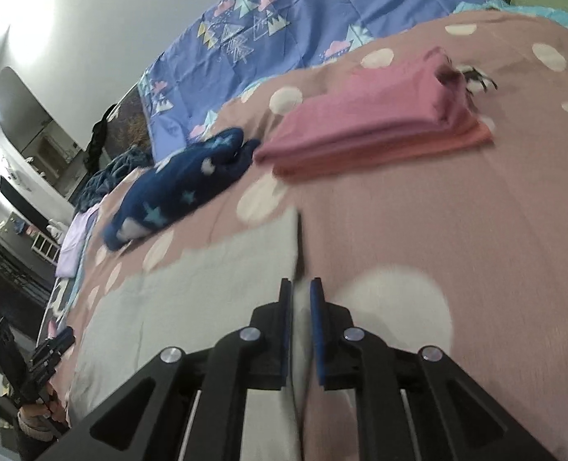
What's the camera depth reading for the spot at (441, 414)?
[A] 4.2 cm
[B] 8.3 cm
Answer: A
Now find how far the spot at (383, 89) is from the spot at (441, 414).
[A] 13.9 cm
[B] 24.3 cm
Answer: B
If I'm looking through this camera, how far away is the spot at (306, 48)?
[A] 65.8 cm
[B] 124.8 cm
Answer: A
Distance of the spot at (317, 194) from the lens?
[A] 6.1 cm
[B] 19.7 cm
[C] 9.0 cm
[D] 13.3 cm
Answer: B
